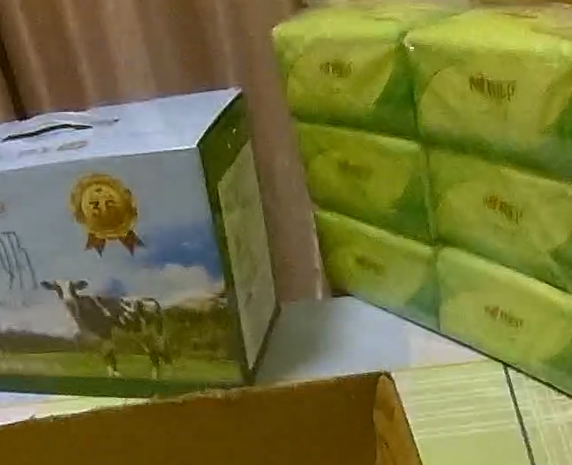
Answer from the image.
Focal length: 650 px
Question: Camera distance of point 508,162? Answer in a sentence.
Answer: Its depth is about 40.7 cm.

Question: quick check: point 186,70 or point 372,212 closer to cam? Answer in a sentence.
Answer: Point 372,212 is closer.

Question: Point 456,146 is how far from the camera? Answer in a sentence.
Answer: Point 456,146 sits about 43.3 cm away.

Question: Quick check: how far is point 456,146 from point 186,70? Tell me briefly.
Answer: Roughly 96.8 cm in a straight line.

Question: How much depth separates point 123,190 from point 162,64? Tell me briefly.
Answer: Something like 86.5 cm.

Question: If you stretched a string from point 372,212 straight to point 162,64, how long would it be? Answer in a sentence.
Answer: It comes to 87.1 cm.

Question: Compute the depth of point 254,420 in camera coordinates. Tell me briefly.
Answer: Approximately 29.5 cm.

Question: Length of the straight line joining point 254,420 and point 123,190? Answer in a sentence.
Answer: They're about 18.5 cm apart.

